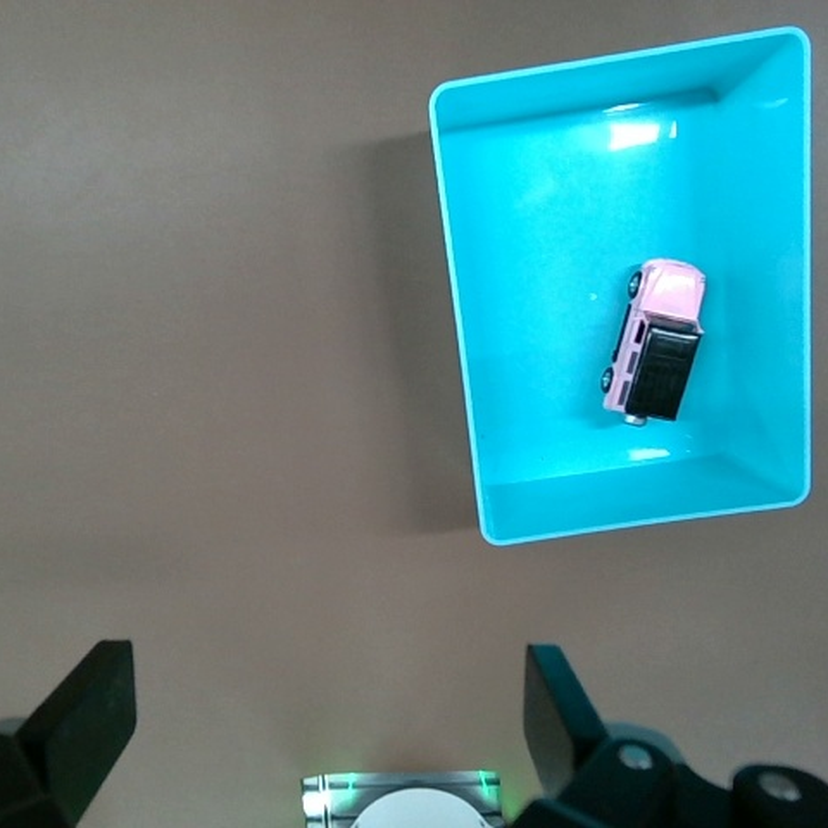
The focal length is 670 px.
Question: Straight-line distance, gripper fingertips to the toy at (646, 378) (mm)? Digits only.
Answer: 417

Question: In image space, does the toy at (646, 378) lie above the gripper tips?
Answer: yes

